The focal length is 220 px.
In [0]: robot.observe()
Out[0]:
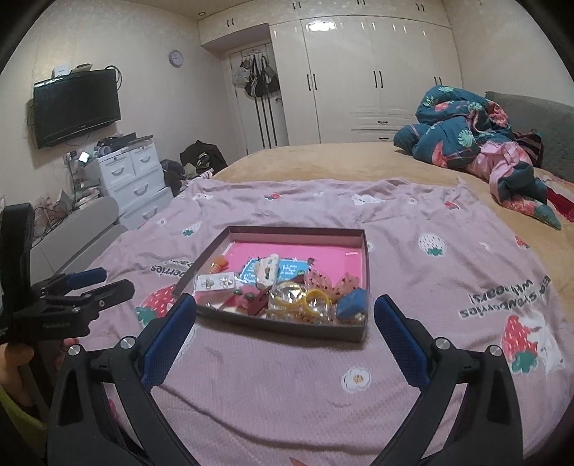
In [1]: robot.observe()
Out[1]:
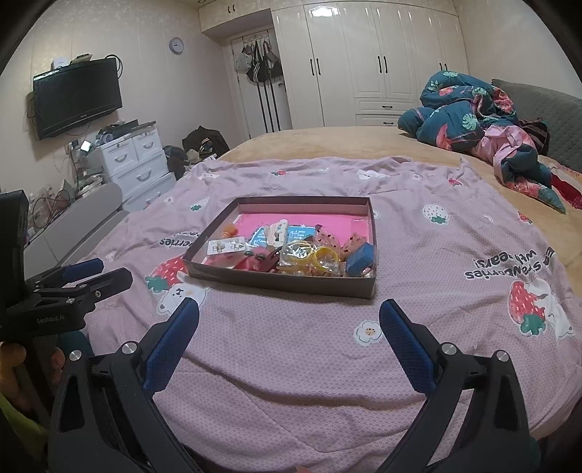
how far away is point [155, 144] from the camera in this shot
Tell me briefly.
137.9 centimetres from the camera.
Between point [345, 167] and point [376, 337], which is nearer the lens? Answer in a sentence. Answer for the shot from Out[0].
Point [376, 337] is in front.
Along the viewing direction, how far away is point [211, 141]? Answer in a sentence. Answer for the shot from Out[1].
It's roughly 216.0 centimetres from the lens.
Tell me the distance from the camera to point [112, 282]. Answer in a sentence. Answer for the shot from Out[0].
I'd say 41.1 centimetres.
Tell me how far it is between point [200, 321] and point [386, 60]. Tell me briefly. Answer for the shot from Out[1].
Roughly 291.2 centimetres.
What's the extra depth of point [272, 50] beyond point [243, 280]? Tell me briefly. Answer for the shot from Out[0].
About 201.2 centimetres.
